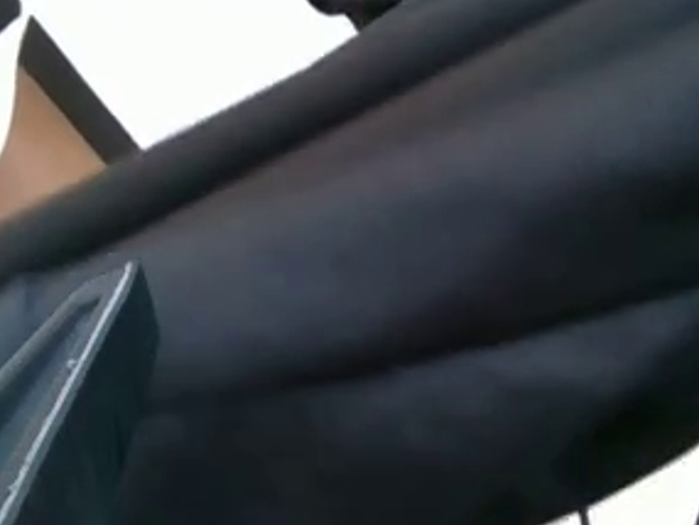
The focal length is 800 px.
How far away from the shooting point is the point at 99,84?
5.290ft

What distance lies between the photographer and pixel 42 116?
1590mm

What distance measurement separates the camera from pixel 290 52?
1.471m

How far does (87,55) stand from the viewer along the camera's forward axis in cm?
158.9

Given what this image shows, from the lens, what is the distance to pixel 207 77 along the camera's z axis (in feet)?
5.056

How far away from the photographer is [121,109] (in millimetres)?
1624
